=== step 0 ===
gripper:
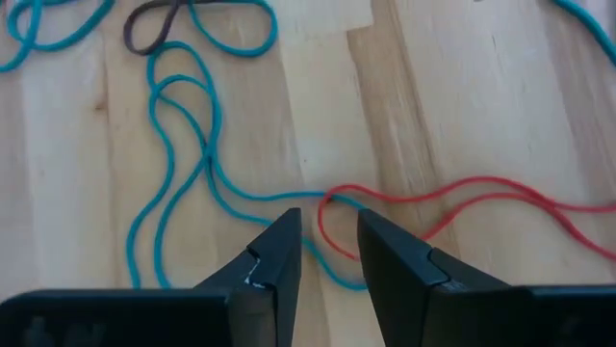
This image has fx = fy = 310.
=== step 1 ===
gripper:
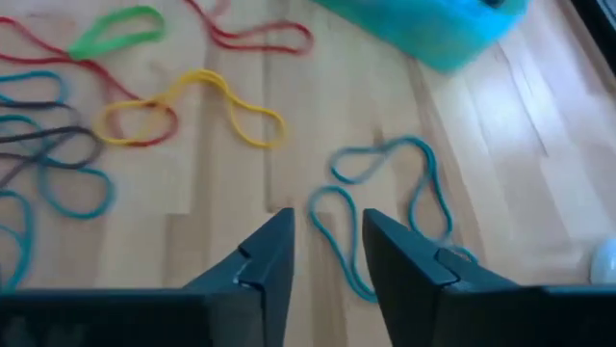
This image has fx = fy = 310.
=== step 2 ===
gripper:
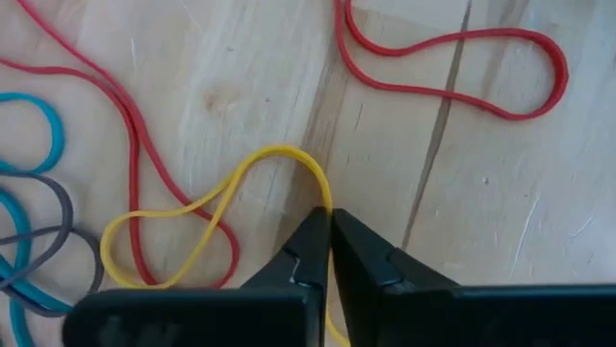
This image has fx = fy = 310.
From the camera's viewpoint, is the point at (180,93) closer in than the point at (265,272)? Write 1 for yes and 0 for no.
0

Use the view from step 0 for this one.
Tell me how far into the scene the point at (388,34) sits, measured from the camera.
13.8 centimeters.

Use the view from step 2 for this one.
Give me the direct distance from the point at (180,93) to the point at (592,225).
15.2 centimeters.

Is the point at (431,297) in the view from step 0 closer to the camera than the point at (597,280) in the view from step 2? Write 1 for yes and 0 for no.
1

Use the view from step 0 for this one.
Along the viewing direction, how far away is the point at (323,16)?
14.2 centimeters.

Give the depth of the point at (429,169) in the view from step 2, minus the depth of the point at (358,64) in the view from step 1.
-14.7 centimeters.

